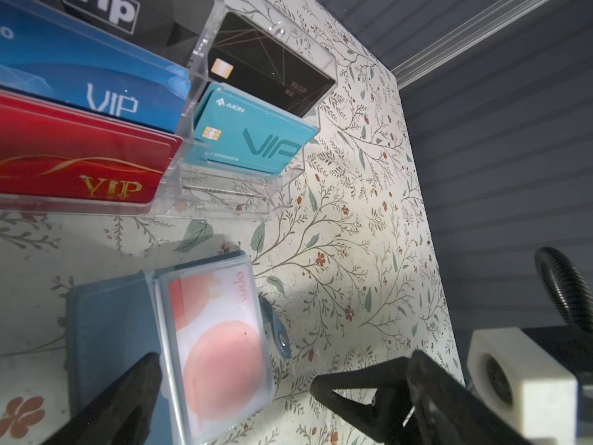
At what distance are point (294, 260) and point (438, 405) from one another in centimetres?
18.9

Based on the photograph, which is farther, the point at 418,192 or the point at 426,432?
the point at 418,192

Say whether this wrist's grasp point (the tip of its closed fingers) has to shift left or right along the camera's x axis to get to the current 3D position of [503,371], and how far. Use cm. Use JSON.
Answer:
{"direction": "right", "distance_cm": 9.6}

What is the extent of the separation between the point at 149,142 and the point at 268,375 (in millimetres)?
160

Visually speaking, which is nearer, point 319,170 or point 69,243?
point 69,243

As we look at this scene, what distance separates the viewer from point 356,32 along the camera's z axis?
0.545 meters

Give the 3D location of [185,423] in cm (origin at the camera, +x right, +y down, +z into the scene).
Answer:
(-6.4, 10.6, 13.8)

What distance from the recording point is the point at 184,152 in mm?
147

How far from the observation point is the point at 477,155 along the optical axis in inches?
22.91

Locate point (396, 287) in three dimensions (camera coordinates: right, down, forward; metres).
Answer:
(0.160, 0.098, 0.412)

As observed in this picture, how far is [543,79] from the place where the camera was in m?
0.512

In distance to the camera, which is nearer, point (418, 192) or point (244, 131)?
point (244, 131)

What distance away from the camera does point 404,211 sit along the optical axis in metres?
0.500

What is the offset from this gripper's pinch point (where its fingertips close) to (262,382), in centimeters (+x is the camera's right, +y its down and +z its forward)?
(-1.8, 5.3, 7.8)

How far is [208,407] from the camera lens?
5.77 inches

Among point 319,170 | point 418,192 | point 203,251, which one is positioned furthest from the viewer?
point 418,192

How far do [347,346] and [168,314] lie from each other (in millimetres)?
220

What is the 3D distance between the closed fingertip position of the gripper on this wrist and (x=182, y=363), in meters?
0.082

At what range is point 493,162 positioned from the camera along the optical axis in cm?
56.4

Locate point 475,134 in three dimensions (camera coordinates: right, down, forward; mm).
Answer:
(400, -185, 585)

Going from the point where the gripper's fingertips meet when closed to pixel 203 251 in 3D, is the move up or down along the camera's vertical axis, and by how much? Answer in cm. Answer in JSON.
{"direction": "up", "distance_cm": 3.0}

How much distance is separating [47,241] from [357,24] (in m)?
0.620

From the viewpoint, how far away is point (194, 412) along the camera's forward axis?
5.58 inches

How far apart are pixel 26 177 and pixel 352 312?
1.018 feet

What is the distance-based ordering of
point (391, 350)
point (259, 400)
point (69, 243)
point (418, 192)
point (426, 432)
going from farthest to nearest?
point (418, 192)
point (391, 350)
point (259, 400)
point (69, 243)
point (426, 432)

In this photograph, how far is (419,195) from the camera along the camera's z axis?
591mm

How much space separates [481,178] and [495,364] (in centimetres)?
57.4
